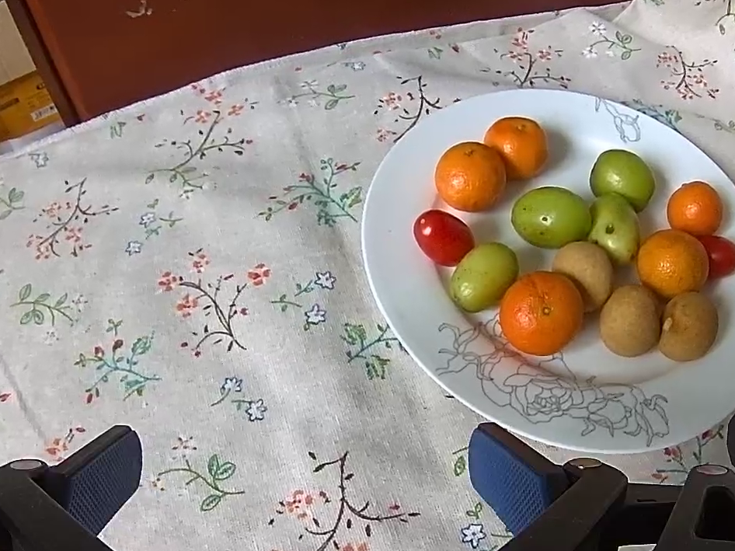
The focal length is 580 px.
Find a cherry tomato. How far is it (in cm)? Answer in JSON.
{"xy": [441, 235], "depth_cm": 23.5}
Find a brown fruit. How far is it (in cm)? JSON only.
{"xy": [691, 322], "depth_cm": 19.4}
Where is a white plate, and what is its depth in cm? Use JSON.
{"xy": [592, 399], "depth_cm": 20.3}
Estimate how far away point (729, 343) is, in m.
0.204
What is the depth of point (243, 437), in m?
0.225
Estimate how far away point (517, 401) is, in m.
0.204
